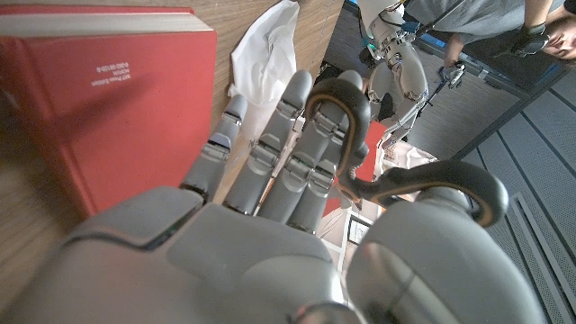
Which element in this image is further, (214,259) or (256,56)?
(256,56)

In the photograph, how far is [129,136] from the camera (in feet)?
0.58

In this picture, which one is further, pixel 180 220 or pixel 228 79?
pixel 228 79

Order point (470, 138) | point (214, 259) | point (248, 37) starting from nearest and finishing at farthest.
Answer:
point (214, 259), point (248, 37), point (470, 138)

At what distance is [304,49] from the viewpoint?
676 mm

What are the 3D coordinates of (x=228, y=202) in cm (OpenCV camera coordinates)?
(-3.2, 1.5, 9.9)

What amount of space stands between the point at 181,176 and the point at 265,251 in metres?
0.25

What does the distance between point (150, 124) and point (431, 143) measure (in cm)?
297.6

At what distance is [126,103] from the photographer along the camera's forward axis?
161 millimetres

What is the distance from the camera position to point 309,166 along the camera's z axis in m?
0.11

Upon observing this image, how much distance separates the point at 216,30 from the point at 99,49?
0.17 meters

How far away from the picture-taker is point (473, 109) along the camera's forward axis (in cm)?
205.6

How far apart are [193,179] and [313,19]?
692 mm

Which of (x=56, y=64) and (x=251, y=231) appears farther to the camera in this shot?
(x=56, y=64)

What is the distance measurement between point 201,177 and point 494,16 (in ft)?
5.99

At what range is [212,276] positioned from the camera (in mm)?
57

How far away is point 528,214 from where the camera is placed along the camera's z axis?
4.693ft

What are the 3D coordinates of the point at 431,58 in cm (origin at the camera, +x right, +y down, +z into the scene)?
(132.7, -97.7, 189.9)

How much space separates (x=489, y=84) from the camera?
6.114 feet

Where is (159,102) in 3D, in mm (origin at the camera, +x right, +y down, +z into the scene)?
(-126, -59, 190)

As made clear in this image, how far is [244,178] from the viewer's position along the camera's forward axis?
0.10m

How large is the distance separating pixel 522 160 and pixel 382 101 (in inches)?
85.61

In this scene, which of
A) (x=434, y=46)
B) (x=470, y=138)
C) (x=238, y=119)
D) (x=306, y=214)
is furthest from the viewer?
(x=470, y=138)
